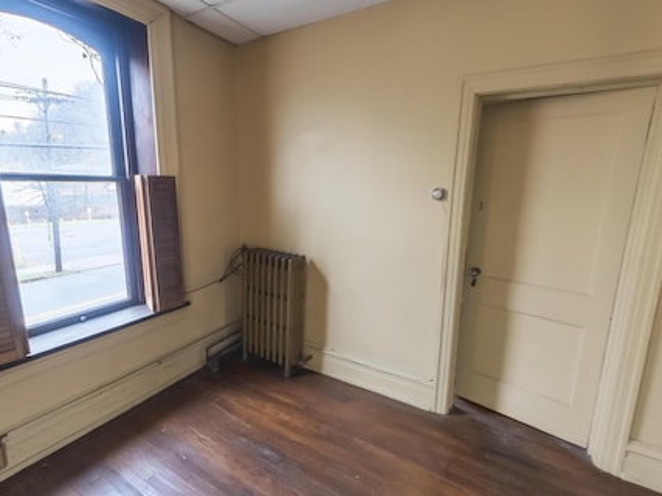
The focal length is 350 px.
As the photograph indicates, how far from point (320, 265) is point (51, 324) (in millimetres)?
1676

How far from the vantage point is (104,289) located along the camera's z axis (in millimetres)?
2213

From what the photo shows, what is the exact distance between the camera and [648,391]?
5.85 ft

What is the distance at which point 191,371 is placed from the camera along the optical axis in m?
2.68

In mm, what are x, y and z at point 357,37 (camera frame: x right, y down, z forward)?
(157, -1323, 2237)

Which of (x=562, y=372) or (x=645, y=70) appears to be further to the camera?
(x=562, y=372)

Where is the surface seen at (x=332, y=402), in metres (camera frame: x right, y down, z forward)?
(0.00, 1.06, 2.42)

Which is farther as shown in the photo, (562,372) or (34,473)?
(562,372)

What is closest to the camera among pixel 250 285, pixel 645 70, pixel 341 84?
pixel 645 70

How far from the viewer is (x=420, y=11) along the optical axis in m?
2.04

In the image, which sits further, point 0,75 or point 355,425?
point 355,425

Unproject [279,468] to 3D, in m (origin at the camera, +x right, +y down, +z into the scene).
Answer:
(-0.27, 1.15, 1.84)

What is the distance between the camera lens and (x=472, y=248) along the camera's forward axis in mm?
2273

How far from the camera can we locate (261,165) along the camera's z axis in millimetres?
2764

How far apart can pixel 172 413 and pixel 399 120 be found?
234cm

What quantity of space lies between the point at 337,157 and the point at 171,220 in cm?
120

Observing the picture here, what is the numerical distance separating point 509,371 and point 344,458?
115 centimetres

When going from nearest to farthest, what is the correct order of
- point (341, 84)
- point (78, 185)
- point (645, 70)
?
point (645, 70) → point (78, 185) → point (341, 84)

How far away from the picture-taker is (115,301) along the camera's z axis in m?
2.26

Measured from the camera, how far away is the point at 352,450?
1994mm

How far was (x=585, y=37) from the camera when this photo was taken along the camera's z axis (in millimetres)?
1698

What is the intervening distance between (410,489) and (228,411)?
1.18 metres

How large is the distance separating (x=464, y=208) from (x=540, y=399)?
124 cm
